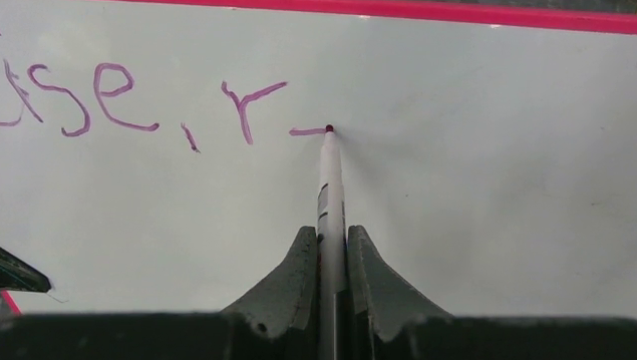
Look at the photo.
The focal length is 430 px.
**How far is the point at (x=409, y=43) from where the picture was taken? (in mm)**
160 mm.

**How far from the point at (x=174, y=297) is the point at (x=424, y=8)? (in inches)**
9.1 in.

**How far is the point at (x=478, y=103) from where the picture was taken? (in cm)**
16.6 cm.

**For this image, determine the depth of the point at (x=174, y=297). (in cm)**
28.4 cm.

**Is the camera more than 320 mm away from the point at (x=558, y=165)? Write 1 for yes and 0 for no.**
0

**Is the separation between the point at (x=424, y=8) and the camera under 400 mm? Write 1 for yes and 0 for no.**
1

